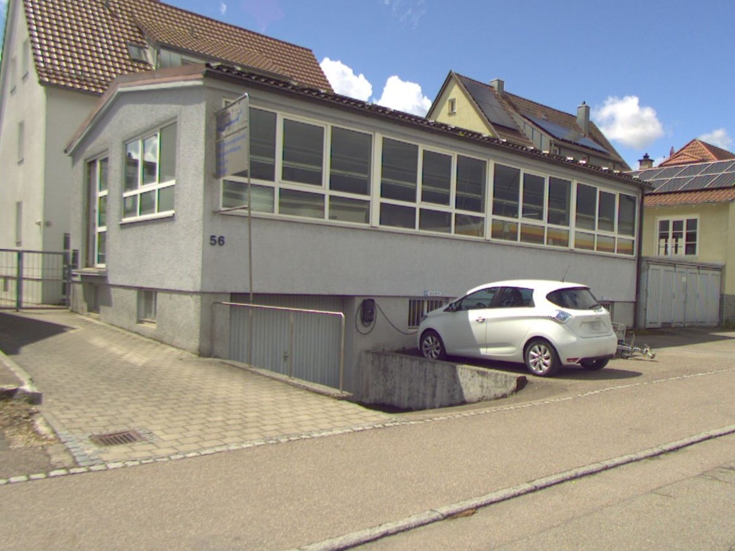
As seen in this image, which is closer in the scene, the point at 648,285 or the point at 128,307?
the point at 128,307

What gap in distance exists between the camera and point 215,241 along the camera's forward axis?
35.6 feet

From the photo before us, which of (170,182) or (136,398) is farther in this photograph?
(170,182)

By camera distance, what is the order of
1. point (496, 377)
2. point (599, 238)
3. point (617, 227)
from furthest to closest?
point (599, 238), point (617, 227), point (496, 377)

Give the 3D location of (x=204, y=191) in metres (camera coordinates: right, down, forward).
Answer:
(-2.69, -1.33, 10.78)

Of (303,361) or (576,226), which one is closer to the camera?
(303,361)

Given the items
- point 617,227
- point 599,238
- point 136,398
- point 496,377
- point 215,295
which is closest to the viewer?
point 136,398

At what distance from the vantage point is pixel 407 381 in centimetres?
1166

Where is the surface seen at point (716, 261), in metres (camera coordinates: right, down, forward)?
(12.38, -0.49, 21.79)

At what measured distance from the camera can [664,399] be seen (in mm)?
8200

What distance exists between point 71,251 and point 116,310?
4.28m

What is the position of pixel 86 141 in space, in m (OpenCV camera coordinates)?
(-7.09, -3.26, 16.72)

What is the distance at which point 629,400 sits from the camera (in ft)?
26.5

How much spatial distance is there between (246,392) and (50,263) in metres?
14.9

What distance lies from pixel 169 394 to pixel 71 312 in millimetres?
11544

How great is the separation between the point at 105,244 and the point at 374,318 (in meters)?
6.73

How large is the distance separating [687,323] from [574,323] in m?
12.8

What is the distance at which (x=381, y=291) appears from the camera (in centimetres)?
1303

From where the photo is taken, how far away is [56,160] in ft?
66.8

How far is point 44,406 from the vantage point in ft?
20.7

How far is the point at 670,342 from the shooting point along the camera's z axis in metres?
15.9

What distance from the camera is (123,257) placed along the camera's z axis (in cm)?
1413

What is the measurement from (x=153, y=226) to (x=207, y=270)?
97.3 inches
